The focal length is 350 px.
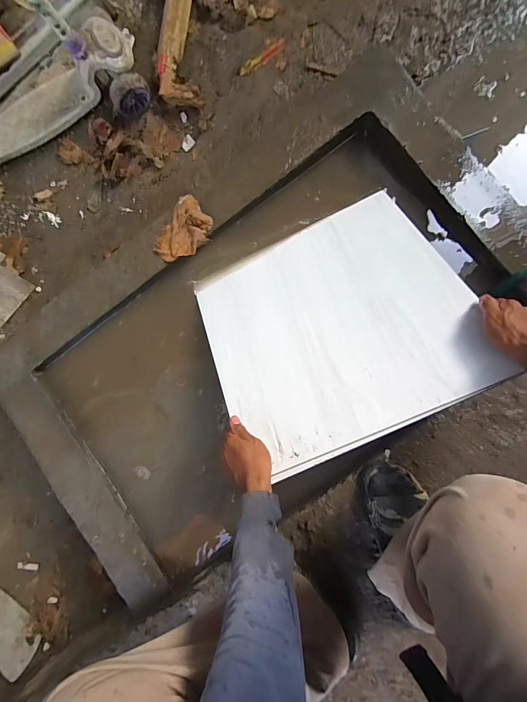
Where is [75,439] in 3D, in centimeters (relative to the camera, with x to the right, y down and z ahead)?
(-45.1, 21.3, 83.2)

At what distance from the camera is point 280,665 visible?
342mm

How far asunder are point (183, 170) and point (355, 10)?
27.69 inches

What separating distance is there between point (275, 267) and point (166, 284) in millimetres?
268

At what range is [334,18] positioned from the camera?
3.422 ft

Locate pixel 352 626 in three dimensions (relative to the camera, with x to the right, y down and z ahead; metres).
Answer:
(0.175, 0.539, 0.678)

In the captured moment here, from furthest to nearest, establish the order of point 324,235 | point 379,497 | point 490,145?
point 490,145
point 324,235
point 379,497

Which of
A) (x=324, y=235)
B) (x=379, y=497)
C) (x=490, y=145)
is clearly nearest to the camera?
(x=379, y=497)

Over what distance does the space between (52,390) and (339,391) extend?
27.72 inches

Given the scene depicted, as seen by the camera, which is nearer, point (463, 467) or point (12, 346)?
point (463, 467)

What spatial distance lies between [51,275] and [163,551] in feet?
2.88

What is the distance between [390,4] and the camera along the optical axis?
1.03 metres

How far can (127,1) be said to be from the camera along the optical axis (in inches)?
42.48

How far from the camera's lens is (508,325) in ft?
1.75

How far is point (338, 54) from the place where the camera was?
1040 millimetres

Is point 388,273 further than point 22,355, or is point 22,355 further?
point 22,355

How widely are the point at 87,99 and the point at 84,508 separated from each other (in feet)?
3.78

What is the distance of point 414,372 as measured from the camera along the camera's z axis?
1.954ft

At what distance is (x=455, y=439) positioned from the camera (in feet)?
2.28

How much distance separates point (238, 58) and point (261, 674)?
55.59 inches

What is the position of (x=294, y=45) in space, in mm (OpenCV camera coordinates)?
(93, -922, 1047)

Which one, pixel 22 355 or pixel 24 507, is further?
pixel 24 507

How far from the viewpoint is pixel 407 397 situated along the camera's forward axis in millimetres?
579
